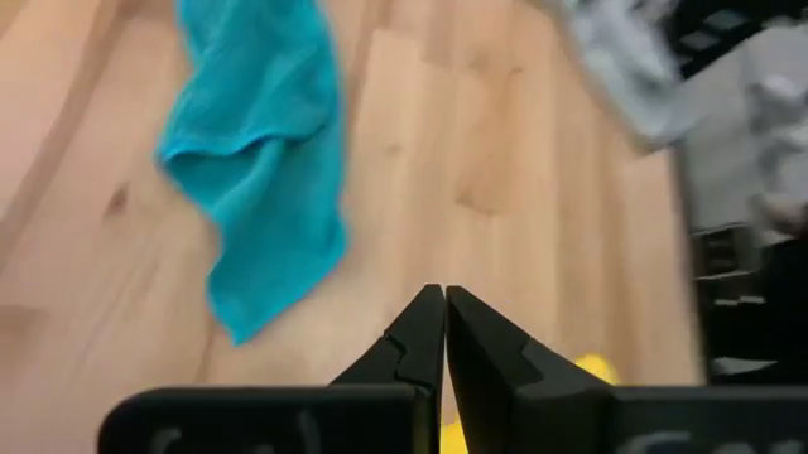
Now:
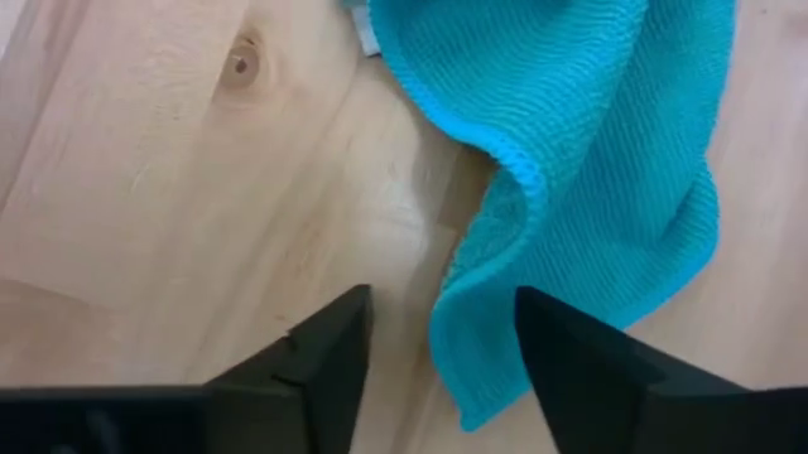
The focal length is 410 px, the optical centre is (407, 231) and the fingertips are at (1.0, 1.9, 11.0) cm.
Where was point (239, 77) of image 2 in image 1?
[116, 207]
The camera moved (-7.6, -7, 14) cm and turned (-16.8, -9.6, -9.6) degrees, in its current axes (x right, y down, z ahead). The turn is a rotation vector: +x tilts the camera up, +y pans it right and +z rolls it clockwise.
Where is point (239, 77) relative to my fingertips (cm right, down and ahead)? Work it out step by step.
Same point in image 1: (116, 207)
Lens distortion: small, but there's too little parallax to triangulate reliably
Estimated depth: about 9.7 cm
Right of the camera = (x - centre x) * depth / focal length = (239 - 407) * 9.7 / 410 = -4.0 cm
Down from the camera = (y - centre y) * depth / focal length = (77 - 231) * 9.7 / 410 = -3.6 cm
Offset = (right, down, depth) - fingertips = (-4.0, -3.6, 9.7) - (1.0, 1.9, 11.0) = (-5.0, -5.5, -1.3) cm
Between the fingers? no
